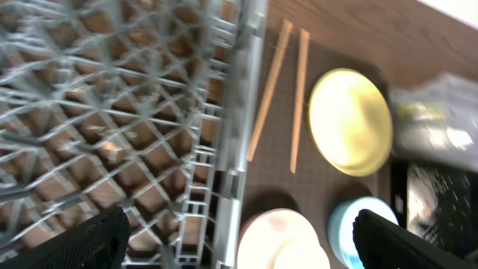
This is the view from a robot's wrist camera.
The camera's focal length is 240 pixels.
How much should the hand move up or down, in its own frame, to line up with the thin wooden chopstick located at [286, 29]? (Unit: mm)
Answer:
Up 51 mm
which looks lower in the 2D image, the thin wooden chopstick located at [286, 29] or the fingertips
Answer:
The fingertips
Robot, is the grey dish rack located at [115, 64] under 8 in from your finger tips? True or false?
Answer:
False
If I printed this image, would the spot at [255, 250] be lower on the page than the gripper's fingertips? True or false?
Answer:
True
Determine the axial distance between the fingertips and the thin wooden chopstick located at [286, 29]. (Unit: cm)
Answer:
39.2 cm
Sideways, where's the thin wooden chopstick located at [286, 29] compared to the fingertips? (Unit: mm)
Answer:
Right 79 mm
